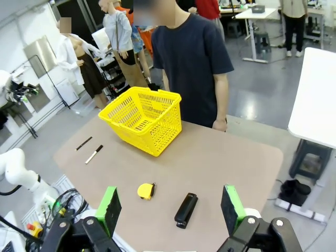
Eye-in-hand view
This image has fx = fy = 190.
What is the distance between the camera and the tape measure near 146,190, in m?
0.702m

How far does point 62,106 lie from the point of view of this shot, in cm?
397.5cm

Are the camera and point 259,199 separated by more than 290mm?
Yes

